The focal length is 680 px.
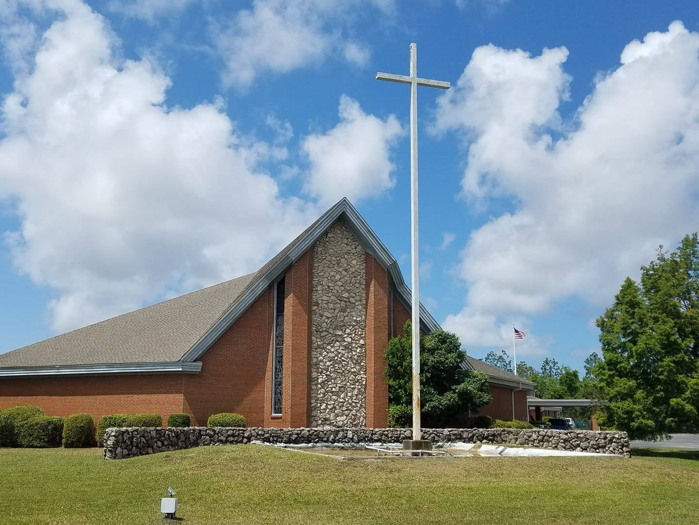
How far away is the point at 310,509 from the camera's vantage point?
1270 cm

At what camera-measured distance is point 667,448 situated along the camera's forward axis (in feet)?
130

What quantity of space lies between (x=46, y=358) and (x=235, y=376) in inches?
344

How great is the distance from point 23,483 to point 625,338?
26941 millimetres

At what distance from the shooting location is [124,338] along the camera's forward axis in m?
30.8

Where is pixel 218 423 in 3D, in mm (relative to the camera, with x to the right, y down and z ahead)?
(-5032, 6167, 26016)

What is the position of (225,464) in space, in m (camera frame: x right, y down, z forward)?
(-3.10, 5.05, 16.97)

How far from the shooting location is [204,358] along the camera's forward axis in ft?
89.7

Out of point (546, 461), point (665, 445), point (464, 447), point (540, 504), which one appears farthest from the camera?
point (665, 445)

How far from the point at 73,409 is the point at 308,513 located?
18920mm

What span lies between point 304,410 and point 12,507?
53.1 ft

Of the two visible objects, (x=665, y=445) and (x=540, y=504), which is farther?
(x=665, y=445)

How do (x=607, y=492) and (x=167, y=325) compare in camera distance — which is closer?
(x=607, y=492)

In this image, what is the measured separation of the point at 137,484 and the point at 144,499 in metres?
1.77

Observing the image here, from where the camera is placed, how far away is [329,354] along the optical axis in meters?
29.3

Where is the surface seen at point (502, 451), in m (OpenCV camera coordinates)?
(5.19, 6.41, 23.08)

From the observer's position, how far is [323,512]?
488 inches

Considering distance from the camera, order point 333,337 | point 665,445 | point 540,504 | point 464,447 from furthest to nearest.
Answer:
point 665,445 → point 333,337 → point 464,447 → point 540,504

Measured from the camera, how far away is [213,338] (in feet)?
90.1

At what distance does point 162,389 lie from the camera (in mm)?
26672

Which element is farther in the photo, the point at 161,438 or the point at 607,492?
the point at 161,438

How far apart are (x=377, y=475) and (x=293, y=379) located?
12144mm

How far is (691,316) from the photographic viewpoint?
32.9 meters
